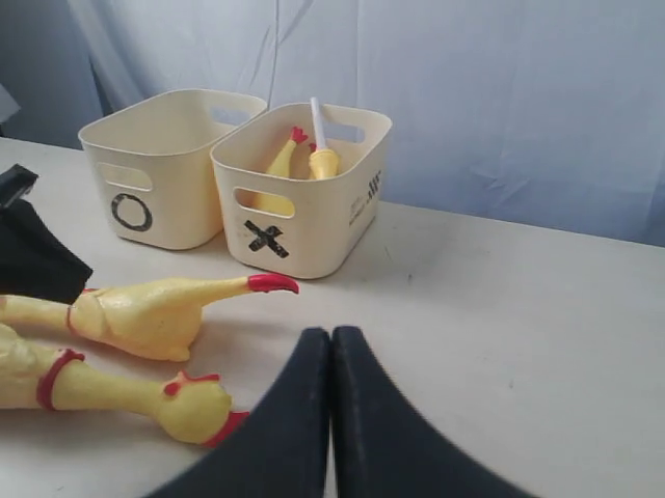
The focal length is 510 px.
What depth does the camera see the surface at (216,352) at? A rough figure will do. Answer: approx. 0.53 metres
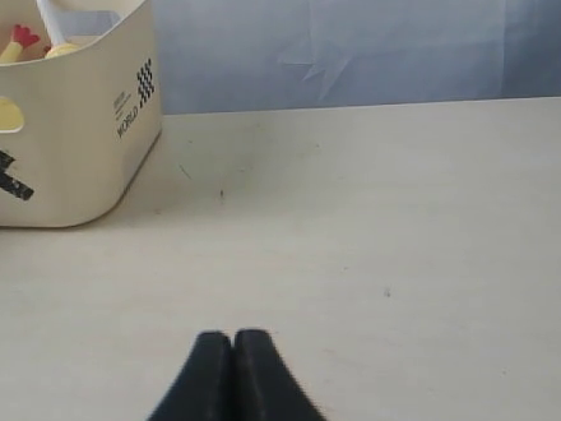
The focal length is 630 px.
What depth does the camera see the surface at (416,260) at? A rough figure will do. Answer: approx. 0.45 metres
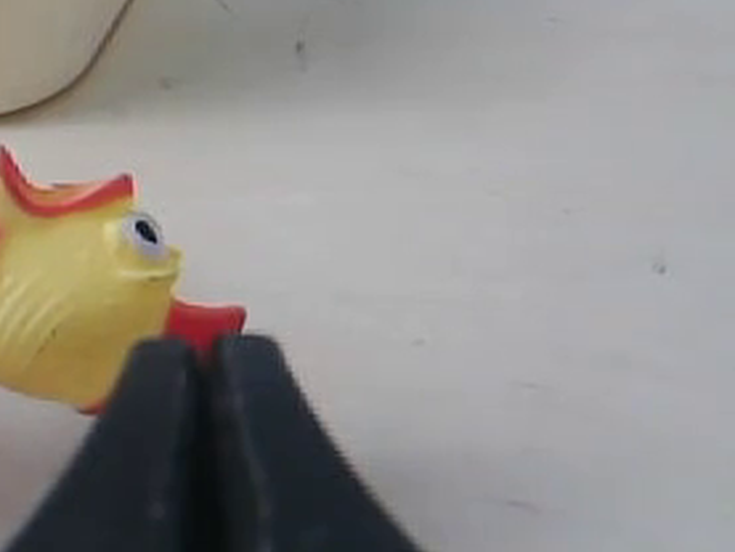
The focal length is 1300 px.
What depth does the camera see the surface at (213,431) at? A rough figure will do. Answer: approx. 0.10 metres
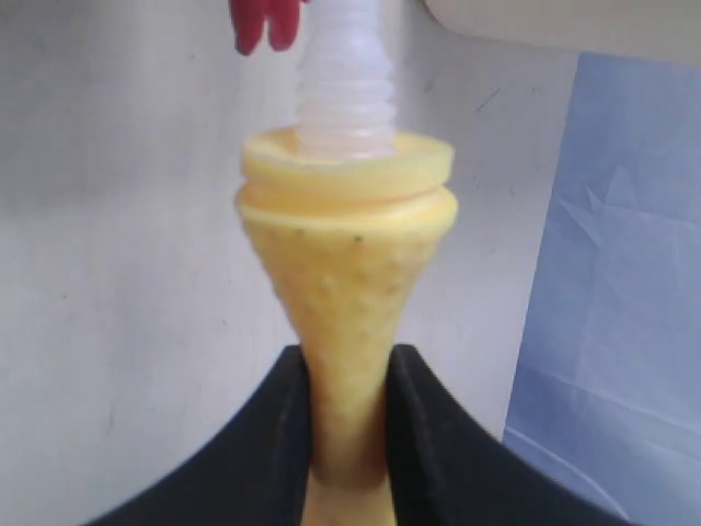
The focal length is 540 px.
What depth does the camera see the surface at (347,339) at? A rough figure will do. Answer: approx. 0.09 metres
